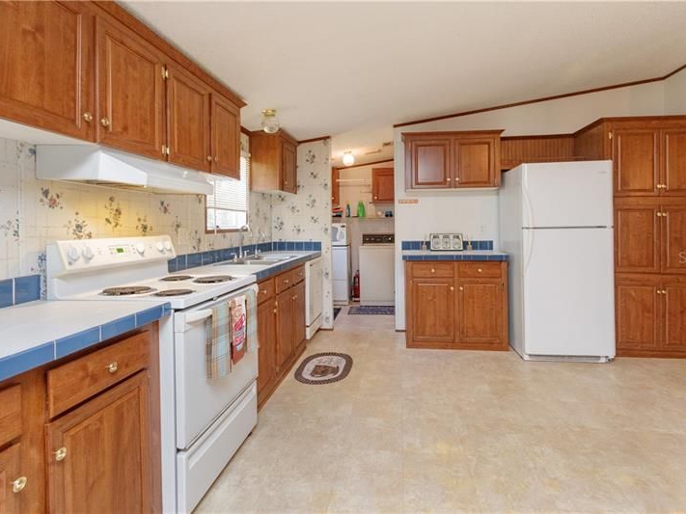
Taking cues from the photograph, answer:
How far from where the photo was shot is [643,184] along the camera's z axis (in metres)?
3.26

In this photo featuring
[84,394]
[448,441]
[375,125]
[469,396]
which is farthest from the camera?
[375,125]

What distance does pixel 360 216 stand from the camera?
21.5 feet

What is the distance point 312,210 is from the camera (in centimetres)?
443

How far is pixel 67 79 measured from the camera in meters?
1.36

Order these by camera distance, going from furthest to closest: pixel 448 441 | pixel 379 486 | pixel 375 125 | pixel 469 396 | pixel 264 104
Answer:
pixel 375 125, pixel 264 104, pixel 469 396, pixel 448 441, pixel 379 486

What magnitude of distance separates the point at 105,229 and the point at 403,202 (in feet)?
10.2

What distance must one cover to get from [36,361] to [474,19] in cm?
262

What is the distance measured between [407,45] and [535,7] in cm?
77

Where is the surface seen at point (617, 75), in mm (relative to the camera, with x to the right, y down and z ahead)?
(2698, -1777, 3539)

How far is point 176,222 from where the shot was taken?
8.42ft

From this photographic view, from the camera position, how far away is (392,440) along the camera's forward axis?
2098 mm

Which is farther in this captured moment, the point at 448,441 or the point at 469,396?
the point at 469,396

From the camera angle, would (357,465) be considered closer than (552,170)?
Yes

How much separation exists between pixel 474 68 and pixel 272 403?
9.82ft

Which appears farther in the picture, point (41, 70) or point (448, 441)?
point (448, 441)

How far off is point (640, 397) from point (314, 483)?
235 cm

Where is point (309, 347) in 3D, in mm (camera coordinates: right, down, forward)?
(-343, 942, 3903)

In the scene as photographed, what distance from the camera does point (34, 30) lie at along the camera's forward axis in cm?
123

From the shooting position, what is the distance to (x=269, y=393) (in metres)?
2.70

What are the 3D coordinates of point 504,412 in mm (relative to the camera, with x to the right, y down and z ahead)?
(1053, 1012, 2389)

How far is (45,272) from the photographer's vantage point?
163 cm

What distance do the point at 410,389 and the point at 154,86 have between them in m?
2.48
